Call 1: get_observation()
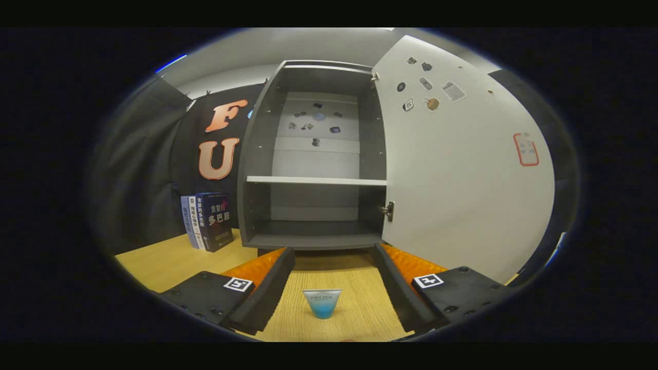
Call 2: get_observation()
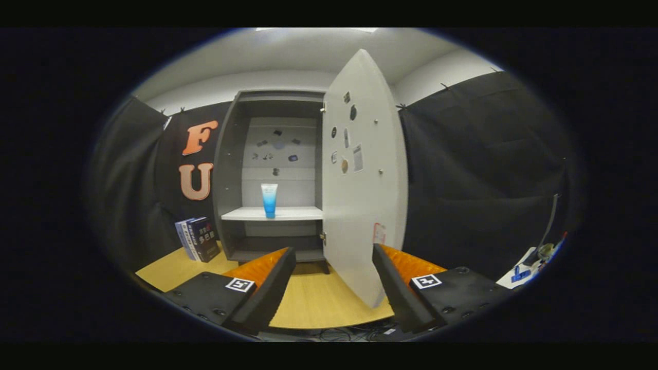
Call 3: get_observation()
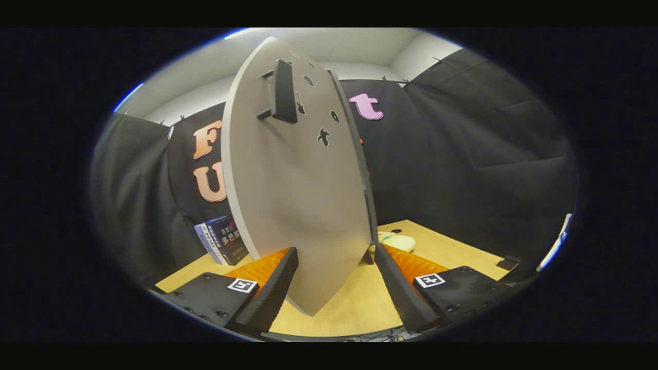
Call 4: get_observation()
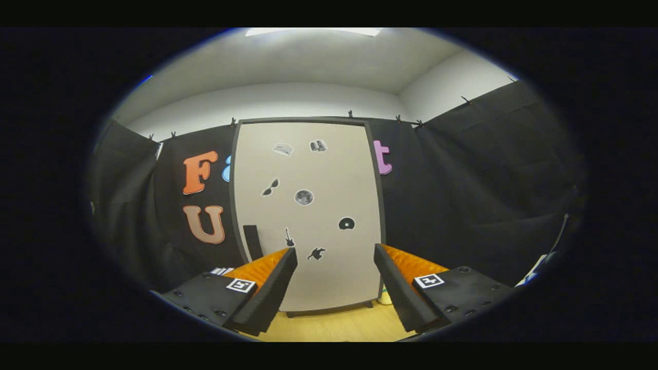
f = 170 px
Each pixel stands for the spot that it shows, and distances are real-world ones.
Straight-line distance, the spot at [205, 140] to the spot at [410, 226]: 1.641 metres.
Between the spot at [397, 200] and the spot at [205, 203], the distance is 1.285 metres.
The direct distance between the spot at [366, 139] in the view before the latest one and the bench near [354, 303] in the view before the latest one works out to 1.049 metres.
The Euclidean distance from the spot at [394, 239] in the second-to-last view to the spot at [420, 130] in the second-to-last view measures 0.946 metres.
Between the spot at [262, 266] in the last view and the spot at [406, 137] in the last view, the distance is 1.401 metres.
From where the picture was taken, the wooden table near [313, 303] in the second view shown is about 0.427 metres away.
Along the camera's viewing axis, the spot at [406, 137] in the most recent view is 1.207 metres out.
